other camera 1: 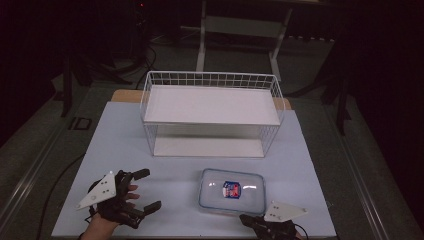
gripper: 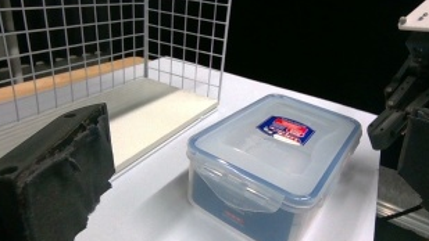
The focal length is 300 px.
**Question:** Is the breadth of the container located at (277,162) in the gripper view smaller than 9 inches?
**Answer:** Yep.

